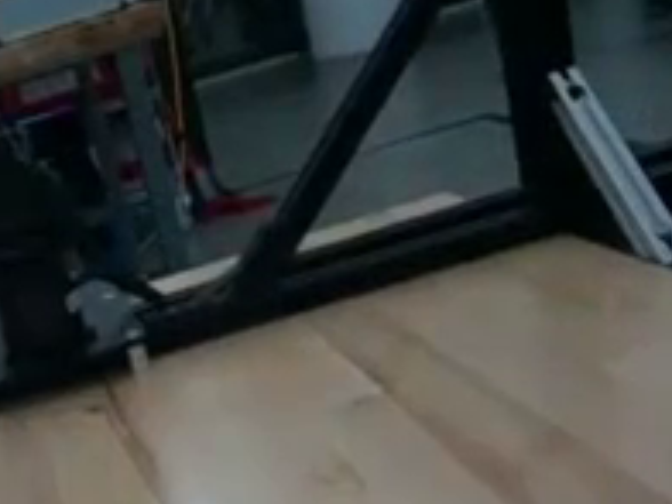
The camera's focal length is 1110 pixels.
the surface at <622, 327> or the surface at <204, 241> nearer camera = surface at <622, 327>
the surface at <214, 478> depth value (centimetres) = 56.7
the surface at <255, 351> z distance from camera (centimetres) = 74.3
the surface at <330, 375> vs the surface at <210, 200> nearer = surface at <330, 375>
